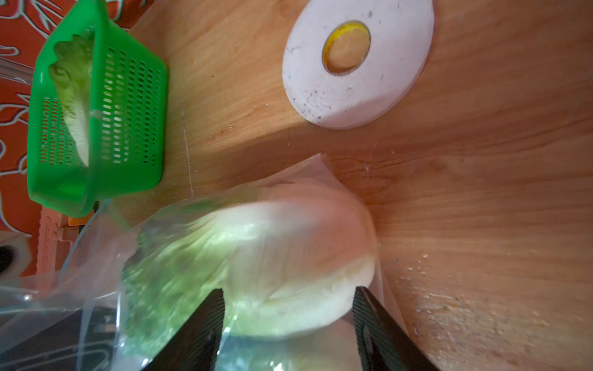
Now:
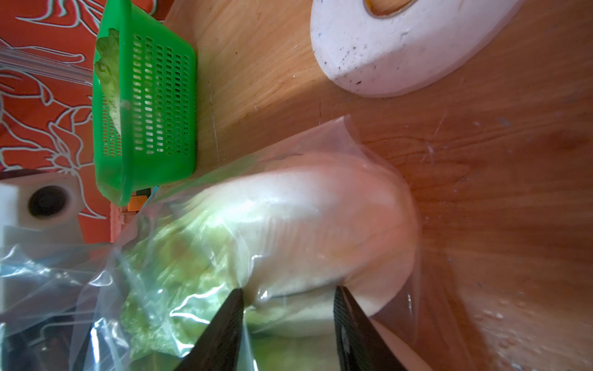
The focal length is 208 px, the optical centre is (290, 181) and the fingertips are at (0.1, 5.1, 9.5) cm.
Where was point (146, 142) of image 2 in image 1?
[113, 151]
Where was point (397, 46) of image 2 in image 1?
[345, 95]
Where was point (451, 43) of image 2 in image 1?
[377, 100]
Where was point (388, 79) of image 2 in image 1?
[339, 118]
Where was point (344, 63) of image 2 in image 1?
[308, 101]
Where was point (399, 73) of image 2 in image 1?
[346, 114]
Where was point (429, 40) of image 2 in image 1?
[365, 97]
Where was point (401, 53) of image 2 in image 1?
[348, 102]
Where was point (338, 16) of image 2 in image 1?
[304, 66]
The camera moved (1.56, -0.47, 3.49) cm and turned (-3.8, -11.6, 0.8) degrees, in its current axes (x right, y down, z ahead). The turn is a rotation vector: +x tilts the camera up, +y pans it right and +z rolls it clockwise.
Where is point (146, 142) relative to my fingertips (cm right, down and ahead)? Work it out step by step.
Same point in image 1: (113, 151)
Lens distortion: small
Corrected for the turn = (113, 151) rotated by (3.8, 11.6, -0.8) degrees = (174, 144)
Shift in x = 174 - 146 = 28 px
Pixels from centre = 174 - 290 = -116 px
Depth = (focal length * move right - pixels from centre * move ahead) / shift = (208 * 1.56 - (-116) * 3.49) / 28 = (324.48 - (-404.84)) / 28 = 729.32 / 28 = 26.0 cm
Right of the camera ≈ -18.0 cm
Down from the camera ≈ -4.5 cm
From the fingertips = (right, down, depth) - fingertips = (-18.0, -4.5, 26.0) - (0.1, 5.1, 9.5) = (-18.1, -9.6, 16.5) cm
Between the fingers? no
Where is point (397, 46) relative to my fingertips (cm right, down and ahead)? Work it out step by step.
Same point in image 1: (345, 95)
Lens distortion: small
Corrected for the turn = (345, 95) rotated by (3.8, 11.6, -0.8) degrees = (395, 69)
Shift in y = 69 - 46 = 23 px
Pixels from centre = 69 - 181 = -112 px
Depth = (focal length * move down - pixels from centre * move ahead) / shift = (208 * (-0.47) - (-112) * 3.49) / 23 = (-97.76 - (-390.88)) / 23 = 293.12 / 23 = 12.7 cm
Right of the camera ≈ 6.6 cm
Down from the camera ≈ -7.7 cm
From the fingertips = (right, down, depth) - fingertips = (6.6, -7.7, 12.7) - (0.1, 5.1, 9.5) = (6.5, -12.8, 3.2) cm
Between the fingers? no
